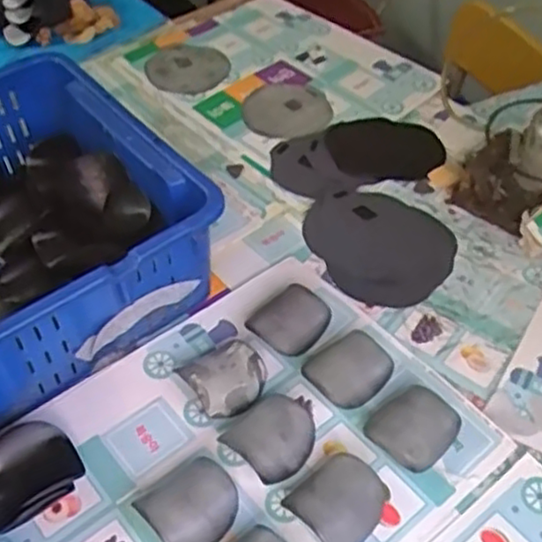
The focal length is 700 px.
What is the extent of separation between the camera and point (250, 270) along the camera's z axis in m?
1.032

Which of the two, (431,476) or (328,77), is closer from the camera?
(431,476)

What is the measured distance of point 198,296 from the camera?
0.928m

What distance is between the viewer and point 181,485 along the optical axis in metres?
0.740

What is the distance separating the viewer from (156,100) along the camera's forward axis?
50.47 inches

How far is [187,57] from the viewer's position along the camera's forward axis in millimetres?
1393

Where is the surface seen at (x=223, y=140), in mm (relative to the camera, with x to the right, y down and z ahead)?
(-83, -226, 1235)

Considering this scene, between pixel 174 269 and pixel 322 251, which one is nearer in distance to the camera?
pixel 174 269

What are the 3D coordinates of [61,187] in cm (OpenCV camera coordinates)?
(-29.0, -11.5, 98.1)

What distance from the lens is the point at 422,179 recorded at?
1.127m

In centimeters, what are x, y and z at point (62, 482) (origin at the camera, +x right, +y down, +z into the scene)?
(-21.6, 21.8, 72.1)

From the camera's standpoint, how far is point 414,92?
1.308m

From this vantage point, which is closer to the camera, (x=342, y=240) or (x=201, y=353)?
(x=201, y=353)

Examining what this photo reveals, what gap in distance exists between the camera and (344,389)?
2.725ft

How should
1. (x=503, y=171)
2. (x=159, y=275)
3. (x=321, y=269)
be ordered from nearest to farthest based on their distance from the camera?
(x=159, y=275)
(x=321, y=269)
(x=503, y=171)

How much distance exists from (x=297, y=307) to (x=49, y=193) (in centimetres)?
38.5

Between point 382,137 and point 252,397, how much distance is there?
1.833 feet

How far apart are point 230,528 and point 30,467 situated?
0.715 feet

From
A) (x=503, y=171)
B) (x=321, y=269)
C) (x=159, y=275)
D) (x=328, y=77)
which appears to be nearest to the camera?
(x=159, y=275)

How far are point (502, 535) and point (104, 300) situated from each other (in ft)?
1.643

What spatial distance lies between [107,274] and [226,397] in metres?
0.199

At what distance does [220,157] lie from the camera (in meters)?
1.208

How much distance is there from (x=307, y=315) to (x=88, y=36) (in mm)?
900
